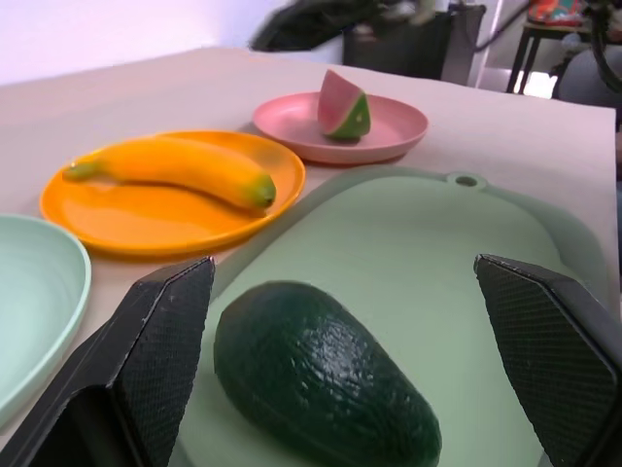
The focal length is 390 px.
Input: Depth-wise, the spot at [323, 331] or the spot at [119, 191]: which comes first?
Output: the spot at [323, 331]
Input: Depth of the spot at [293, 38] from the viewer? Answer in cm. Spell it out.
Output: twenty-three centimetres
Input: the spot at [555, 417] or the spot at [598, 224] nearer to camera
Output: the spot at [555, 417]
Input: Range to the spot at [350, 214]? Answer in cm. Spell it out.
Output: twenty-nine centimetres
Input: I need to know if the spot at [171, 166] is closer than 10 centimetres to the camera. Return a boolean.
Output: false
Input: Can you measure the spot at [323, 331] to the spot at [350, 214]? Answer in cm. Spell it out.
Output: sixteen centimetres
